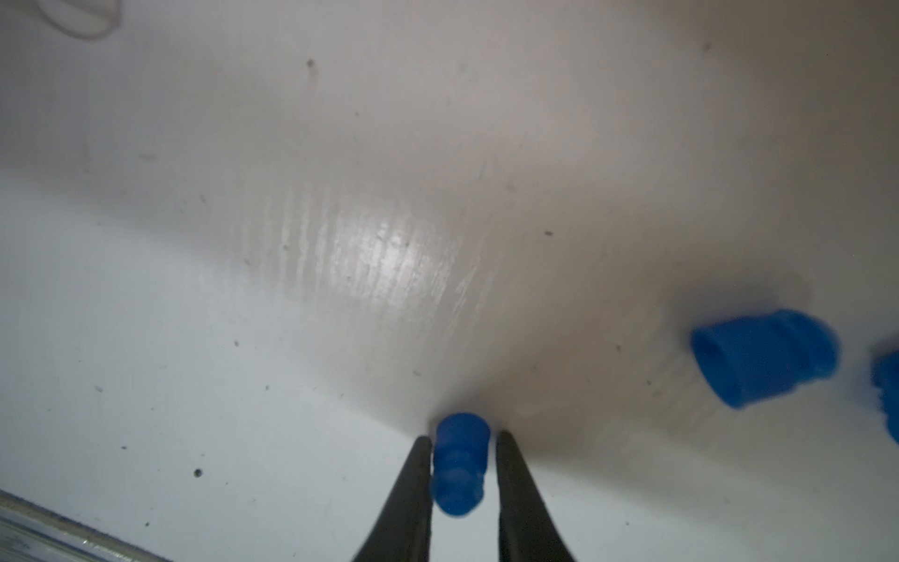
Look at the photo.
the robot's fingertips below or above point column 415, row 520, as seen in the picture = above
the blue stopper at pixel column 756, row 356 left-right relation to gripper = right
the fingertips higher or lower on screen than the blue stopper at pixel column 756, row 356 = lower
